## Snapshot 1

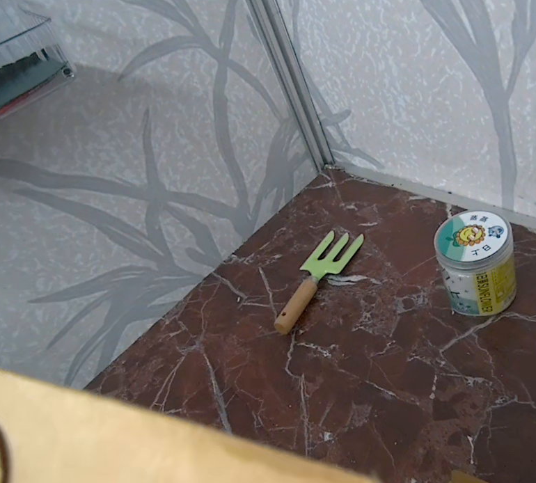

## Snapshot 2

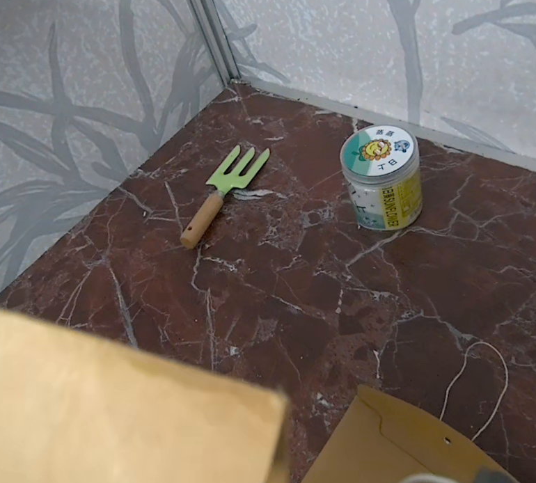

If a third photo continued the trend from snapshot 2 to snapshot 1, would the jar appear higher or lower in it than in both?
lower

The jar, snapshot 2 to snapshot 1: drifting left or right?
right

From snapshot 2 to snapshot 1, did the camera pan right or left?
left

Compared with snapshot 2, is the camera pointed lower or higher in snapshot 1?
higher

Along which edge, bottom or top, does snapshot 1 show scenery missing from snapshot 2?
top

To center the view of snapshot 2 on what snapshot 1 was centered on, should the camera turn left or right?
left

